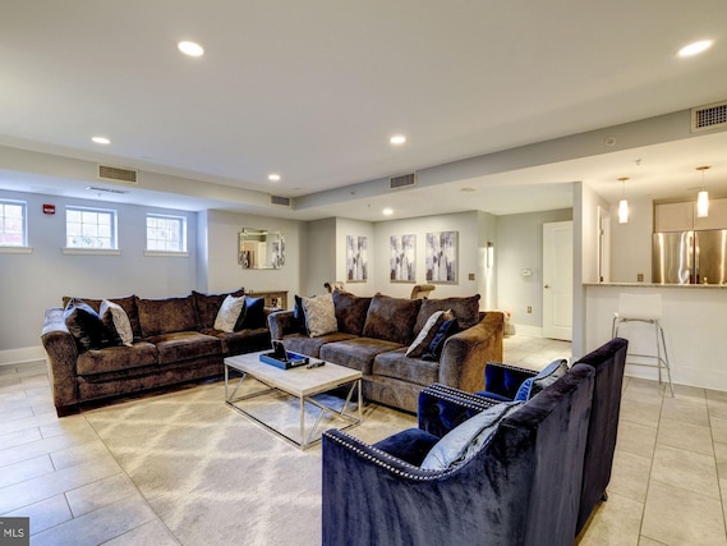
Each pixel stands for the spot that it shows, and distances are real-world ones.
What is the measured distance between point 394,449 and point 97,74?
2.96 metres

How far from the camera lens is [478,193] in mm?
5161

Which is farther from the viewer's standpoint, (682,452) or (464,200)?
(464,200)

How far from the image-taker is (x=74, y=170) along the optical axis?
4.03 metres

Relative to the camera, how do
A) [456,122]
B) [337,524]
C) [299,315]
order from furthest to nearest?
[299,315]
[456,122]
[337,524]

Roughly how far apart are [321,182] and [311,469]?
414 centimetres

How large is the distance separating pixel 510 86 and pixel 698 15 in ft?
3.15

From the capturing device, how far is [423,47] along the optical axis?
2.13 meters

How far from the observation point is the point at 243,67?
2.30m

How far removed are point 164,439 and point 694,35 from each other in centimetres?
423

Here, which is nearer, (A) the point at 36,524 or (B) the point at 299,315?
(A) the point at 36,524

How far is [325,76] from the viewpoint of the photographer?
2.42 meters

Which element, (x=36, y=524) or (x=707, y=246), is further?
(x=707, y=246)

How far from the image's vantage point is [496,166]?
13.4 feet

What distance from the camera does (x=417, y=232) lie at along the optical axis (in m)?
7.32

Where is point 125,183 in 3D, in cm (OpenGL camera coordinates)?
(-301, 113, -441)

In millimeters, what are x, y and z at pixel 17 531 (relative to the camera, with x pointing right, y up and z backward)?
(-1706, -1270, -1699)

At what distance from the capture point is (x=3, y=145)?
357cm

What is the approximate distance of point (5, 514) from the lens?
1.81 m

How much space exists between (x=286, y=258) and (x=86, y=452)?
5249 millimetres

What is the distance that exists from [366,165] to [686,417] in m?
4.04

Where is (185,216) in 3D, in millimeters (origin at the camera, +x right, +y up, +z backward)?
(-3197, 1011, -6313)

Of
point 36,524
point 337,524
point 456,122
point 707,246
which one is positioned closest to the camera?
point 337,524
